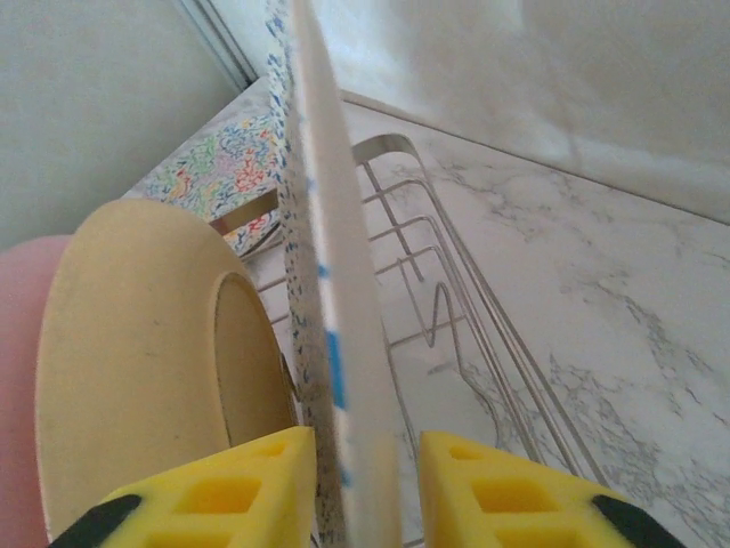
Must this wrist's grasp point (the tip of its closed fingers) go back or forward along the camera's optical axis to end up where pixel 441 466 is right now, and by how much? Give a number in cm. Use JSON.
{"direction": "back", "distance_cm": 2.0}

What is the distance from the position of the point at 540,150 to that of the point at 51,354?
334mm

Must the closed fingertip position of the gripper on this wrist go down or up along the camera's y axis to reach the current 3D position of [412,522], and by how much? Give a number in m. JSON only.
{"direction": "down", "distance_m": 0.096}

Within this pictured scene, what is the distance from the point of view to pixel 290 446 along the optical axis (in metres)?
0.081

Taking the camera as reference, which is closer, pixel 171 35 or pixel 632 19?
pixel 632 19

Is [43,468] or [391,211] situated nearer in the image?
[43,468]

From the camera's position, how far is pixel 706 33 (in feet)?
0.650

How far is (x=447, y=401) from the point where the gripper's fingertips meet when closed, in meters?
0.190

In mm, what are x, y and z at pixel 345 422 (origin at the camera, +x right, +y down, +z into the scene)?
(-3, 20, 62)

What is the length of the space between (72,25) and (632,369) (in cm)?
72.4

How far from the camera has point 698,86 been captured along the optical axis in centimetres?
21.7

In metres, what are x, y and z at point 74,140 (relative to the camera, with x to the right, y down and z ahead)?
(-0.411, -0.194, 0.630)

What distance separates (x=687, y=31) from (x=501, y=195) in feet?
0.520

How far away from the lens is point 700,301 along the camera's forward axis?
0.246 m

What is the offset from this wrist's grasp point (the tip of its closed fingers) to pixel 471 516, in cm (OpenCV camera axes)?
(1.4, -0.4, -3.4)

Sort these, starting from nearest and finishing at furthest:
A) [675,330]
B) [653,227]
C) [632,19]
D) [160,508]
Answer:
[160,508], [632,19], [675,330], [653,227]

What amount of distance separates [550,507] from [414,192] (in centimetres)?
34.4

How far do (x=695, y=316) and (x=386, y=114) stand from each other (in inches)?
13.50

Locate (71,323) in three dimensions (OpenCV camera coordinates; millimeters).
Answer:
(-76, 12, 115)

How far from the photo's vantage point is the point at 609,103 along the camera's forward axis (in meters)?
0.263

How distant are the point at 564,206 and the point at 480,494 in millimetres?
291

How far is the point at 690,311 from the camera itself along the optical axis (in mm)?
245

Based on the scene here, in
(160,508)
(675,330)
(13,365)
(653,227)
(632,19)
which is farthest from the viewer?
(653,227)

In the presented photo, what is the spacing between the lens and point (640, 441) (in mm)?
221

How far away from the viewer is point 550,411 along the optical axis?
0.804 feet

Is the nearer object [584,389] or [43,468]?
[43,468]

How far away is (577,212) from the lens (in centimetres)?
31.1
